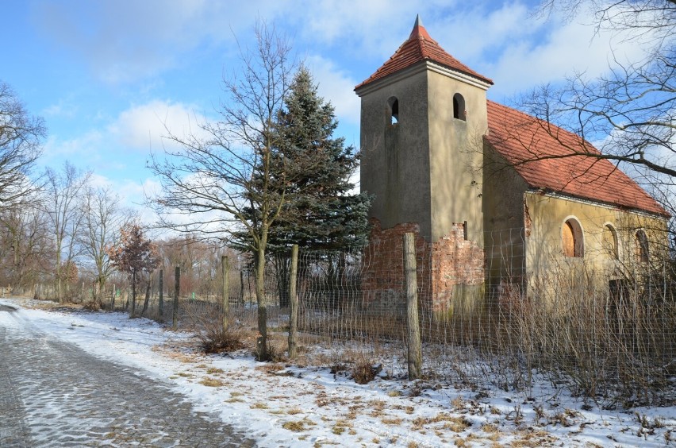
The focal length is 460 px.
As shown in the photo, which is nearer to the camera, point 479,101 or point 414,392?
point 414,392

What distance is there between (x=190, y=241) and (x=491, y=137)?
10.5 m

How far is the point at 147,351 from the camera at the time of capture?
1055cm

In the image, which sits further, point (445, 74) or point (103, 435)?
point (445, 74)

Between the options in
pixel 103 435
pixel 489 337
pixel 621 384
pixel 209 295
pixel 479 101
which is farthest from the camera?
pixel 479 101

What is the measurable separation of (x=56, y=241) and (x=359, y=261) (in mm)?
37321

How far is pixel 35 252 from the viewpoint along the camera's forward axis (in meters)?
36.3

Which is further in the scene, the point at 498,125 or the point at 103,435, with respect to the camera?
the point at 498,125

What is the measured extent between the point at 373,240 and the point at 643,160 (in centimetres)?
812

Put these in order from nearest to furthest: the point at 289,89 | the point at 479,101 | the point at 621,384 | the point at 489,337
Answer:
the point at 621,384, the point at 489,337, the point at 289,89, the point at 479,101

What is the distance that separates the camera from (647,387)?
5.09 m

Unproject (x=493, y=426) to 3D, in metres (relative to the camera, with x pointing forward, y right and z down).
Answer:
(4.74, 1.59, 2.06)

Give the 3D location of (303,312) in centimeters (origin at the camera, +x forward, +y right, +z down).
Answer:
(1041, -77, 198)

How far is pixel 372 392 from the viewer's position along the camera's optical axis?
20.6 feet

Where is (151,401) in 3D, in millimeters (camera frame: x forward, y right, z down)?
(5844, -2338, 2229)

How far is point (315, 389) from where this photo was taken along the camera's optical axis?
6582 millimetres

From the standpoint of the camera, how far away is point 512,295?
6488mm

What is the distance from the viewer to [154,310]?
20266 millimetres

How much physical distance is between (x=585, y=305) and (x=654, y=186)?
4042mm

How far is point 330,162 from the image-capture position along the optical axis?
15.3 m

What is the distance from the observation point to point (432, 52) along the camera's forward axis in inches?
591

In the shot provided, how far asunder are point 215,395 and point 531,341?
417 centimetres

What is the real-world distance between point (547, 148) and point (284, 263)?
36.3ft
